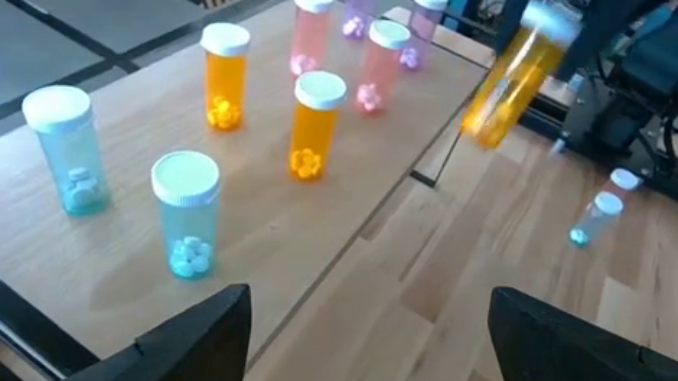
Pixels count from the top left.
### Going by the picture, should the white cap at (185,171) be shifted left or right to make it more off-centre?
left

### If the wrist turned the camera away from the white cap at (185,171), would it be turning right or left?
right

